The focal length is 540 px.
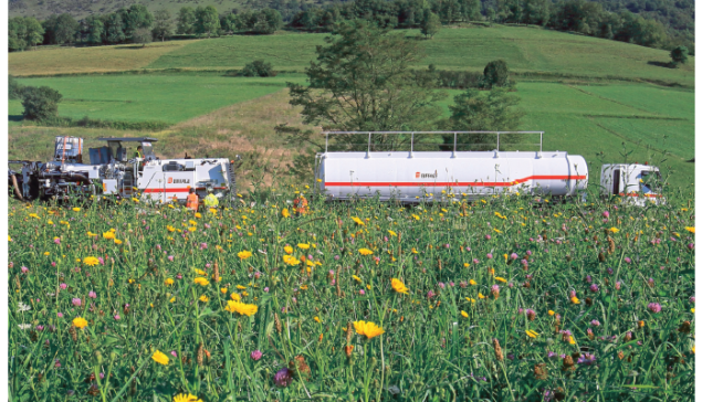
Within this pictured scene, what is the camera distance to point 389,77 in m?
29.7

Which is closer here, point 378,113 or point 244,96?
point 378,113

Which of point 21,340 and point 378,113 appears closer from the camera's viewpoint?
point 21,340

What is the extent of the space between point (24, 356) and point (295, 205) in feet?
12.0

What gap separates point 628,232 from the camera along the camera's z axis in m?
3.94

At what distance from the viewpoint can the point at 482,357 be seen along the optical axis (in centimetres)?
236

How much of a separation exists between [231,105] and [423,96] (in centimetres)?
3160

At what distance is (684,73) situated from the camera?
77875 mm

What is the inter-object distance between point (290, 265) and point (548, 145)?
4358cm

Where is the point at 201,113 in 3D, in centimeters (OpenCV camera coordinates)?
(-1477, -870, 5350)

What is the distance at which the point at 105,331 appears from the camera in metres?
2.54

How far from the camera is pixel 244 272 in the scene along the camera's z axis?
139 inches

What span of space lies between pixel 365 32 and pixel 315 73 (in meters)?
3.64

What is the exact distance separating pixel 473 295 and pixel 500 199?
3556 millimetres

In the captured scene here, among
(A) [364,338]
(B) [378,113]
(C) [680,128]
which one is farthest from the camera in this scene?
(C) [680,128]

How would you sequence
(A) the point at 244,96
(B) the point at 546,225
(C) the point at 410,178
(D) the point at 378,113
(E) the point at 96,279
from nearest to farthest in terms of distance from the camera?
(E) the point at 96,279 → (B) the point at 546,225 → (C) the point at 410,178 → (D) the point at 378,113 → (A) the point at 244,96

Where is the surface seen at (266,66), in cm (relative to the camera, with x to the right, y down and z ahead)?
(-1189, -1901, 7650)

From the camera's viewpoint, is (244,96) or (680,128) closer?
(680,128)

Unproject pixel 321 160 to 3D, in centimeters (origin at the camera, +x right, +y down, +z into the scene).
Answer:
(-107, -145, 1945)

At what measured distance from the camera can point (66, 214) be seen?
648 centimetres

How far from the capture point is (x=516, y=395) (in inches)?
85.0

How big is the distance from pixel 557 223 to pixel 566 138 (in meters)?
42.9

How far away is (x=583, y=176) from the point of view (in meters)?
18.8
